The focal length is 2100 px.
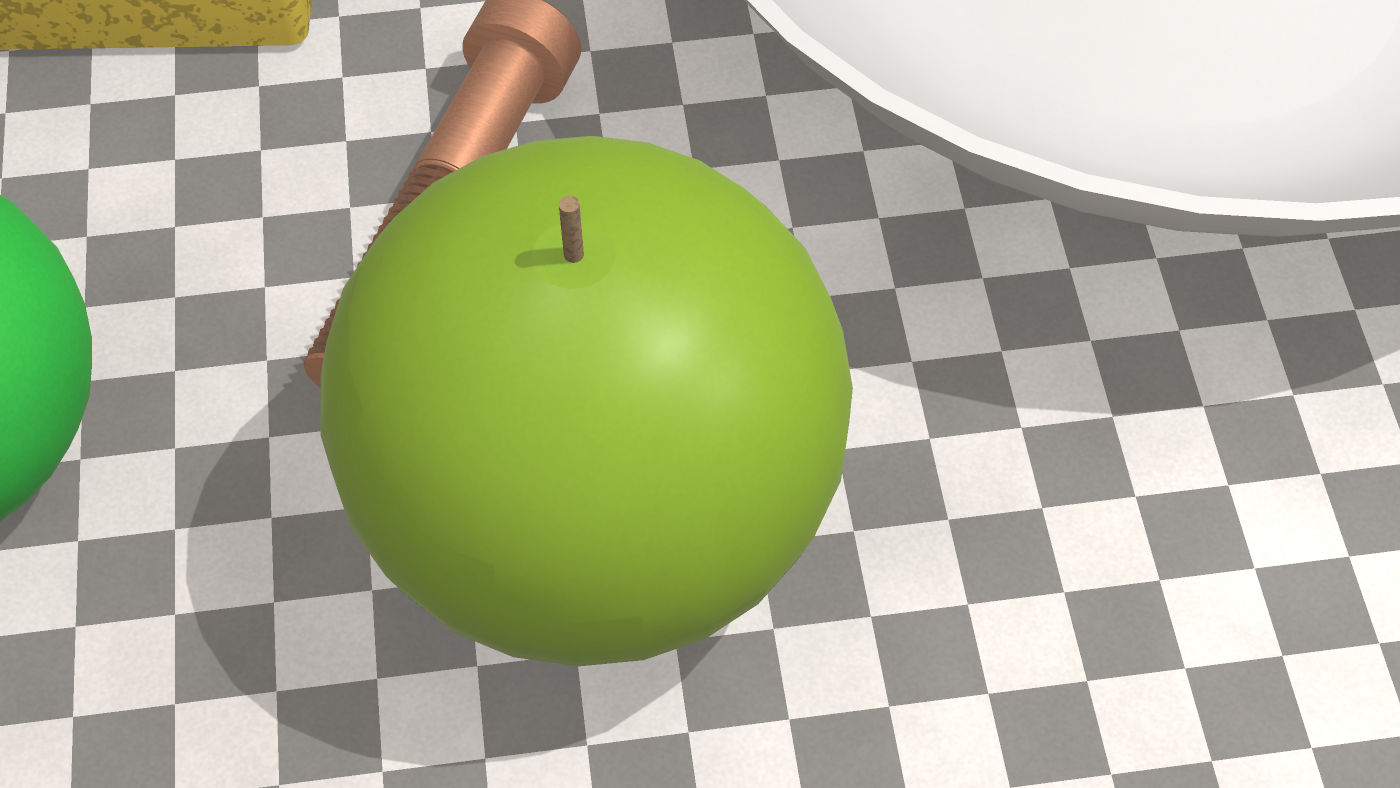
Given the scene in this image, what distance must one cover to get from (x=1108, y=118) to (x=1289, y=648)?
0.321 ft

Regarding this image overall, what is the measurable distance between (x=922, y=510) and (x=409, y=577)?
84mm

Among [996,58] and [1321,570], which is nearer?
[1321,570]

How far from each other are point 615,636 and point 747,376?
0.126 ft

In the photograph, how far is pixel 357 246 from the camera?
0.344 meters

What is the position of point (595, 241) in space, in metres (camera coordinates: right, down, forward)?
(-0.013, -0.019, 0.261)

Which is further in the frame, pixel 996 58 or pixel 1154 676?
pixel 996 58

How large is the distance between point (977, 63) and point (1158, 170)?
37mm

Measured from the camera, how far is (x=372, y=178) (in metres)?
0.352

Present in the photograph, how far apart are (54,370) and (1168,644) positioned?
16.3 centimetres

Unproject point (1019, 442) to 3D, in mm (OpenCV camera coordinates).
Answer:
(49, 7, 323)

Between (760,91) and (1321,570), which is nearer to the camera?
(1321,570)

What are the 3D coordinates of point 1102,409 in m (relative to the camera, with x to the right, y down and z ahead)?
(0.063, 0.002, 0.326)

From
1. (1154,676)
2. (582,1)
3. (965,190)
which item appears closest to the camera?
(1154,676)

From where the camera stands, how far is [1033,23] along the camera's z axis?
0.365 metres

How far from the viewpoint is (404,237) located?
0.271 meters

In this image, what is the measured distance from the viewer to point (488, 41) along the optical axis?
1.150ft

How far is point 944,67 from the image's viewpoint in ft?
1.173

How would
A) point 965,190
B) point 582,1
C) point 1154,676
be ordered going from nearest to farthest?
point 1154,676 → point 965,190 → point 582,1

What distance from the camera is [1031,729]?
0.297 metres

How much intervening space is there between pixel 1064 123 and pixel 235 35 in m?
0.143

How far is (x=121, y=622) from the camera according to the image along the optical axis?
30.7 centimetres

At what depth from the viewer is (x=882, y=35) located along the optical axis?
355mm
